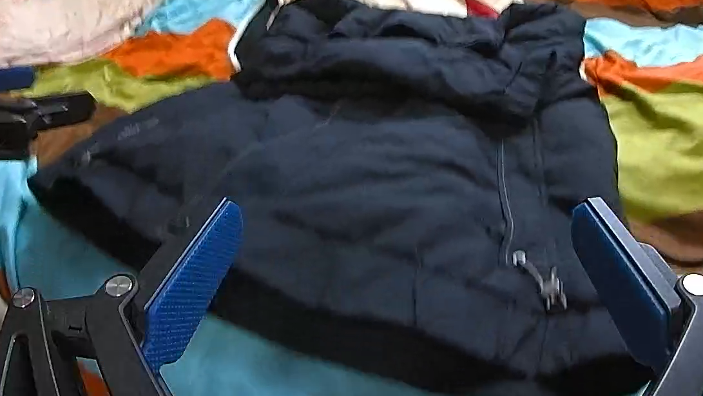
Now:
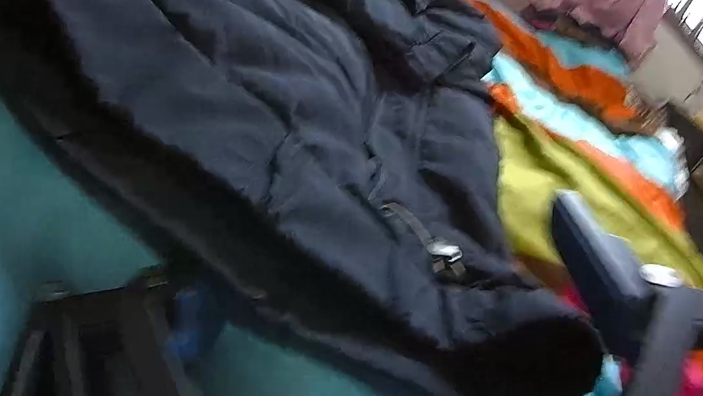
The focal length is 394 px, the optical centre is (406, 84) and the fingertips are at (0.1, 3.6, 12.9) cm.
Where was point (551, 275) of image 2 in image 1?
[698, 223]
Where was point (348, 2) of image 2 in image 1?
[435, 91]
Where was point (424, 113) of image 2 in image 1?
[539, 141]
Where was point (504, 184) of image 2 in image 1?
[625, 167]
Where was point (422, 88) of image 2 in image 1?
[529, 120]
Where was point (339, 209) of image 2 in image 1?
[463, 305]
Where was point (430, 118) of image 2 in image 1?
[544, 145]
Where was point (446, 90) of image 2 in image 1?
[548, 110]
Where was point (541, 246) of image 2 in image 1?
[680, 203]
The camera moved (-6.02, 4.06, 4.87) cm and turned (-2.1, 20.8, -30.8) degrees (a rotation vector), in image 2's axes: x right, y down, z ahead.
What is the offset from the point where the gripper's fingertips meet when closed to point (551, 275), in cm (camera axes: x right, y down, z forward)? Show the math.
In image 1: (698, 223)
Lens distortion: too large to triangulate
Depth by eye ≈ 24.8 cm
Right of the camera ≈ 10.5 cm
Down from the camera ≈ 13.9 cm
From the fingertips = (right, down, depth) − fingertips = (10.5, 13.9, 24.8) − (0.1, 3.6, 12.9) = (10.4, 10.3, 11.9) cm
Would the fingertips close on that exact spot? no
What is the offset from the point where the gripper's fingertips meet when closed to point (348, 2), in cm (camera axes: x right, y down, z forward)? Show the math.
In image 1: (435, 91)
Lens distortion: small
With the camera's turn undone = (435, 91) rotated by (2.1, -20.8, 30.8) degrees = (292, 53)
Shift in x = 292 − 348 = -56 px
Pixels from centre = 292 − 406 = -114 px
Depth = (focal length × move right − pixels from centre × move ahead) / shift = (394 × (-6.02) − (-114) × 4.87) / (-56) = (-2371.88 − (-555.18)) / (-56) = -1816.7 / (-56) = 32.4 cm
Right of the camera = (x − centre x) × depth / focal length = (348 − 406) × 32.4 / 394 = -4.8 cm
Down from the camera = (y − centre y) × depth / focal length = (2 − 84) × 32.4 / 394 = -6.7 cm
From the fingertips = (right, down, depth) − fingertips = (-4.8, -6.7, 32.4) − (0.1, 3.6, 12.9) = (-4.9, -10.3, 19.5) cm
Would the fingertips close on that exact spot? no
